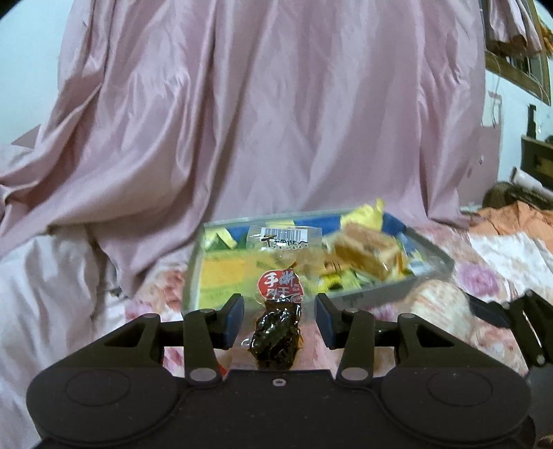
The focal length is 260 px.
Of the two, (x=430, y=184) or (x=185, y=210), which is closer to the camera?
(x=185, y=210)

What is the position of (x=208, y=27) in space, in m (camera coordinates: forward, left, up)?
(0.340, 0.127, 0.379)

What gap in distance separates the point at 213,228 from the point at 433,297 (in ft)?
1.270

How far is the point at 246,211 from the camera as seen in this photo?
1.837 ft

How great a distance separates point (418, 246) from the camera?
37.4 centimetres

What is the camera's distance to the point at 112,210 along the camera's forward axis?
0.992 ft

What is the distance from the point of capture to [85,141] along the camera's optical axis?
351mm

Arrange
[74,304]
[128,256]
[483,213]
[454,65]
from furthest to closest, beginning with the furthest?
[483,213], [454,65], [128,256], [74,304]

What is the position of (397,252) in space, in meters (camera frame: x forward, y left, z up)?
(0.312, -0.155, -0.020)

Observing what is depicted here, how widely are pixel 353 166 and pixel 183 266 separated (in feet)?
1.379

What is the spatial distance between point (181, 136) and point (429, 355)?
43.5cm

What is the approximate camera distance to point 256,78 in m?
0.481

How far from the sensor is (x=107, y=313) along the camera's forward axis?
335 mm

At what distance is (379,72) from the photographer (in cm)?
44.6

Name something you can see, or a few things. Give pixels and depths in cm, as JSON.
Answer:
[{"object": "dark jerky packet", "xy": [277, 335], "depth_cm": 12.7}, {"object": "gray tray", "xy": [397, 290], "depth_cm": 28.0}]

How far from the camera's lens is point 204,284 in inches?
13.52

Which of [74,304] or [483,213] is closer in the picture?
[74,304]

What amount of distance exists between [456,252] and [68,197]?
60.2 centimetres
